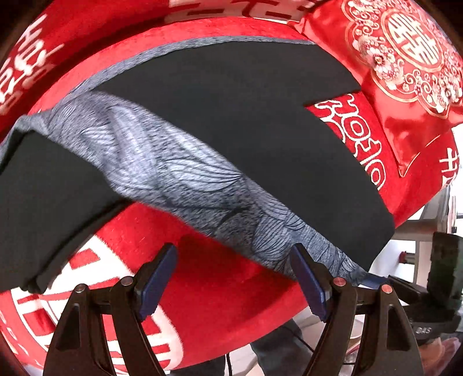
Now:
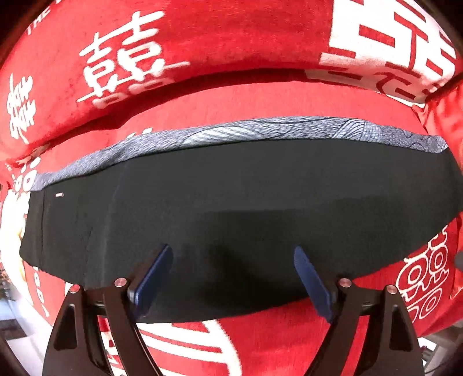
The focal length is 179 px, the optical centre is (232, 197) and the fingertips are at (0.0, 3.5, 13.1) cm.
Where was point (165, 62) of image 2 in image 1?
[46, 51]
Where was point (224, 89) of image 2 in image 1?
[94, 54]
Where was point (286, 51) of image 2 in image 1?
[138, 5]
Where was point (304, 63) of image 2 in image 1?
[156, 10]
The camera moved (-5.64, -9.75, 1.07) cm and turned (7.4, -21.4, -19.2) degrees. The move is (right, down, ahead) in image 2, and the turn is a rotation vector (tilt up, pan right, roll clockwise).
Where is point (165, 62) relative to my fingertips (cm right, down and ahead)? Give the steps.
Match in image 1: (46, 51)
Lens distortion: too large to triangulate
Estimated depth ≈ 16.9 cm
Right of the camera ≈ -8.7 cm
Down from the camera ≈ -17.3 cm
From the fingertips = (right, down, depth) − fingertips = (-8.7, -17.3, 16.9) − (0.0, 3.5, 13.1) = (-8.7, -20.8, 3.8) cm
Between the fingers? no
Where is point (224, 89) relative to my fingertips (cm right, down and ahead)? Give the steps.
Match in image 1: (94, 54)
Lens distortion: too large to triangulate
Estimated depth ≈ 22.6 cm
Right of the camera ≈ -1.2 cm
Down from the camera ≈ -15.7 cm
From the fingertips = (right, down, depth) − fingertips = (-1.2, -15.7, 22.6) − (0.0, 3.5, 13.1) = (-1.2, -19.2, 9.5) cm
Between the fingers? no
